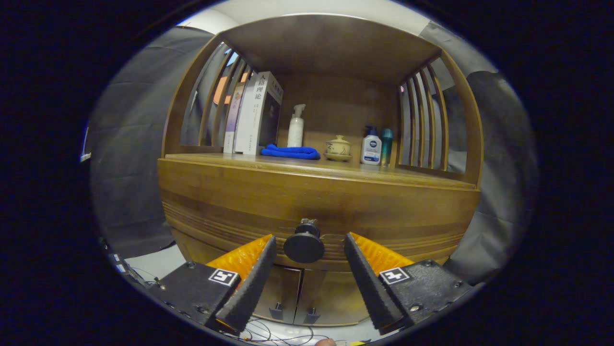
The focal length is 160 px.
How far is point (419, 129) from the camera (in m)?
0.330
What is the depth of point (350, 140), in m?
0.488
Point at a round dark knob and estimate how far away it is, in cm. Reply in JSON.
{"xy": [304, 245], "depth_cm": 11.5}
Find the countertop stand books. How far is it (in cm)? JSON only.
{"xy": [254, 113], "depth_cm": 33.4}
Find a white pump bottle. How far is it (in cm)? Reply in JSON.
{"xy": [296, 127], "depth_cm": 44.5}
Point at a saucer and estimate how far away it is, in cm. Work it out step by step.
Location: (337, 157)
Edges: (325, 156), (350, 158)
Apparent size = √((350 - 325)² + (158 - 156)²) = 25 px
Real size ≈ 7.1 cm
Distance from the camera = focal length × real size / apparent size = 160 × 7.1 / 25 = 45.4 cm
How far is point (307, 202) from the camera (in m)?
0.157
